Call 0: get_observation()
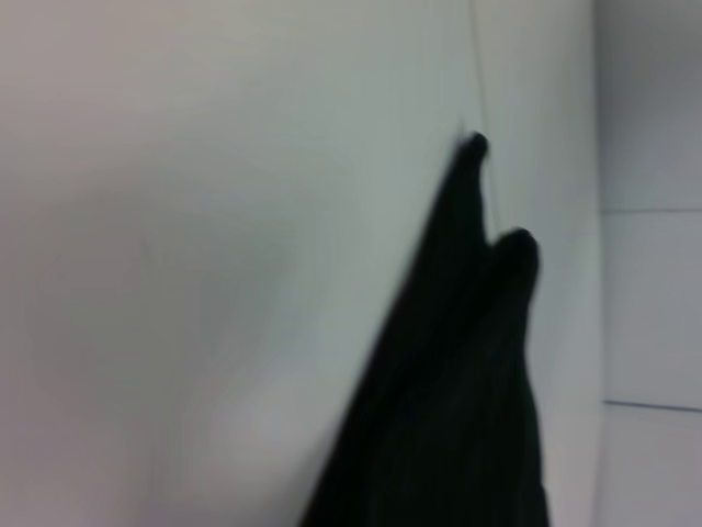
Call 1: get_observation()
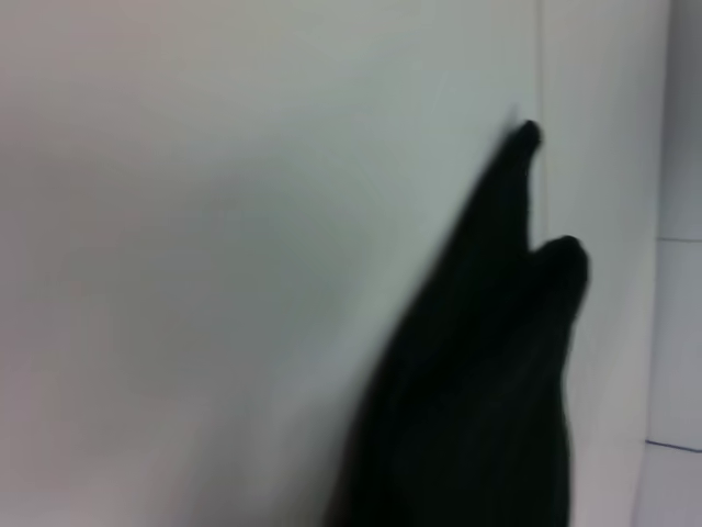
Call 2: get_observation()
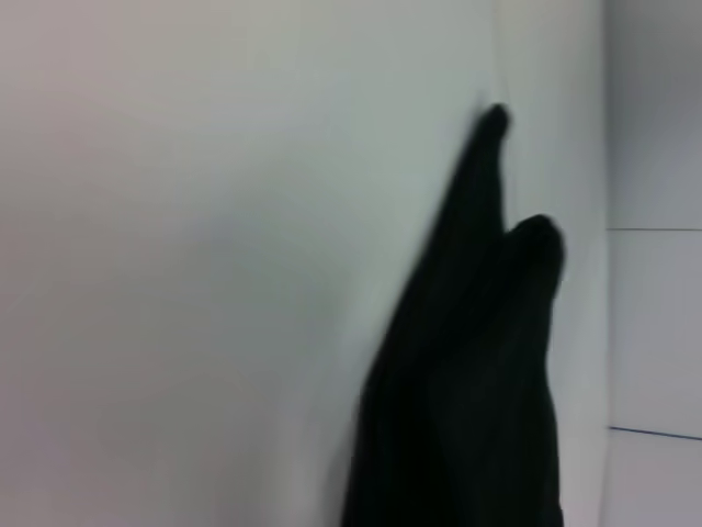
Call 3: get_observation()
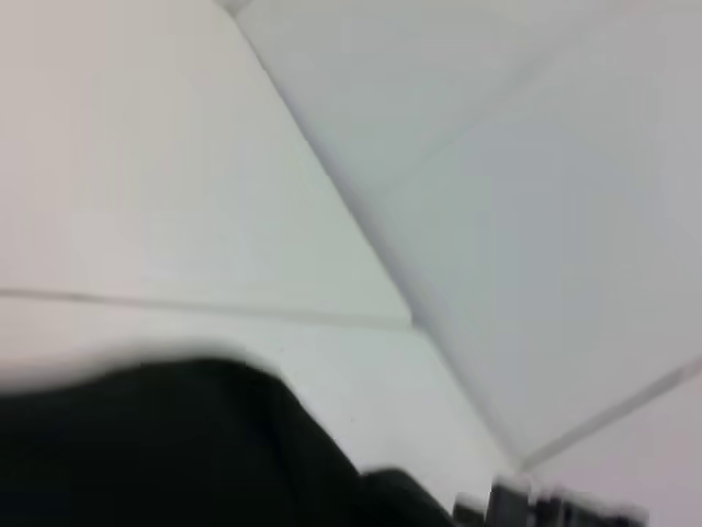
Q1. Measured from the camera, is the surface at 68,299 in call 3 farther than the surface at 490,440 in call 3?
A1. no

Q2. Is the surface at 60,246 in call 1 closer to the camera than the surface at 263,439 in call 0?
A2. yes

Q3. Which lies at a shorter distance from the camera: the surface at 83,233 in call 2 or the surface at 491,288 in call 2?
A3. the surface at 83,233 in call 2

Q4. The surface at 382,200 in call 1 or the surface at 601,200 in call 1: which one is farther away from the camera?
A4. the surface at 601,200 in call 1

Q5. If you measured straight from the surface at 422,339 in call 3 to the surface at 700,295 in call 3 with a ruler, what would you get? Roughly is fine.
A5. approximately 0.26 m

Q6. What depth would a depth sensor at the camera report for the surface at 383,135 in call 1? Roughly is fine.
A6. approximately 0.18 m

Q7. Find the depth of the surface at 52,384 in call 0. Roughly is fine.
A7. approximately 0.10 m

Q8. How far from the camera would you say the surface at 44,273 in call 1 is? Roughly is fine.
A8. approximately 0.09 m

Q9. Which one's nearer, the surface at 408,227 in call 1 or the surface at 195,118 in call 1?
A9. the surface at 195,118 in call 1

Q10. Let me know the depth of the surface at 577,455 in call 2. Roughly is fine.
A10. approximately 0.70 m

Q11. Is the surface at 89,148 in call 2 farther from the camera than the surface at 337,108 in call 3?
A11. no

